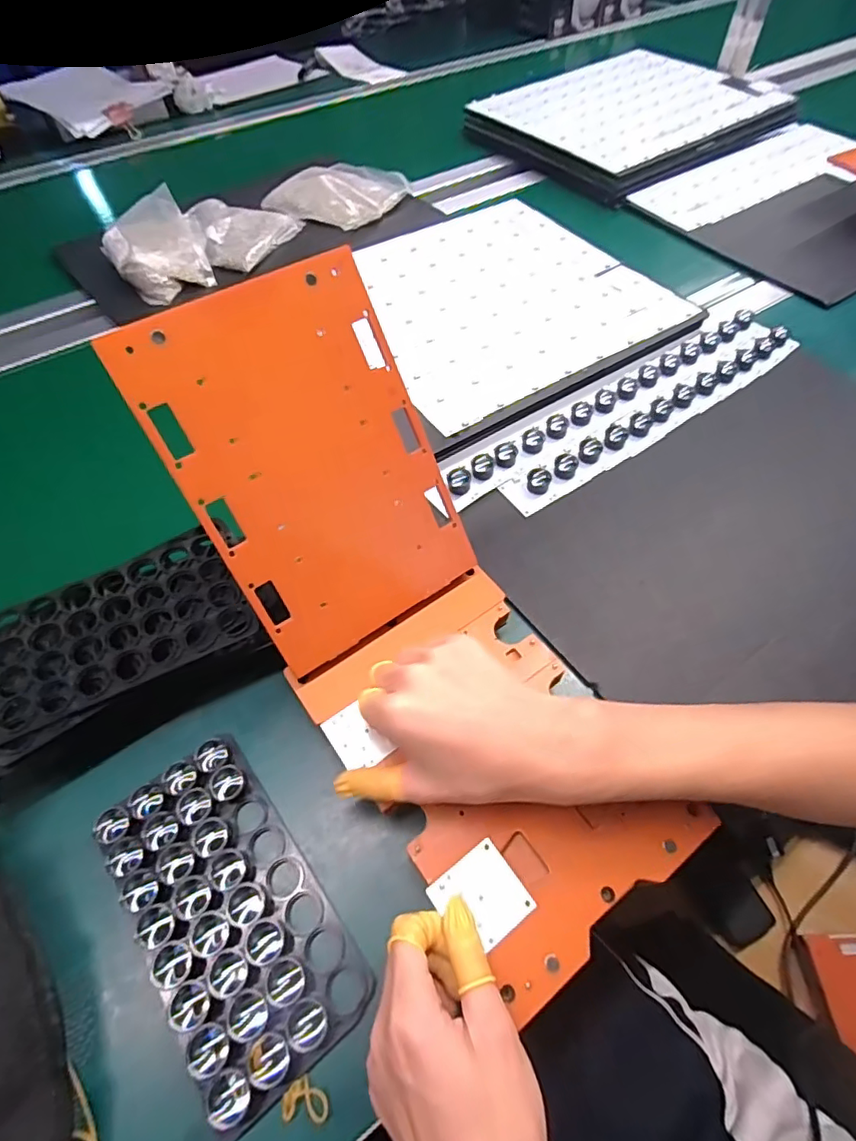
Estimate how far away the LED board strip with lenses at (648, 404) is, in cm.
55.6
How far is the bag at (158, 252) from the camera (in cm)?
71.6
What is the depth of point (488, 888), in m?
0.310
